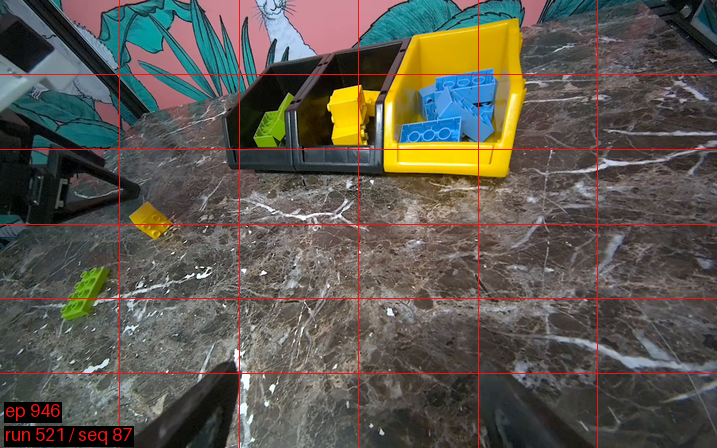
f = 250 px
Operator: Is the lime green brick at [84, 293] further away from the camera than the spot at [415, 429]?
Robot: Yep.
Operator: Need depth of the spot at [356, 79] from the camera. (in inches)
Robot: 15.1
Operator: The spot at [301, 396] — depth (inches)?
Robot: 7.9
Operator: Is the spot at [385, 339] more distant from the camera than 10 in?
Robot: Nope.
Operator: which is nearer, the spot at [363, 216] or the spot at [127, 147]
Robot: spot at [363, 216]
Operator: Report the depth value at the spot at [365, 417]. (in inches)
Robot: 7.1
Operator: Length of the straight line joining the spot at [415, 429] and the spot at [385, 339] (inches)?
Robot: 2.3
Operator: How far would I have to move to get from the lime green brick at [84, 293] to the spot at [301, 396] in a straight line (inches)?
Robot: 13.3
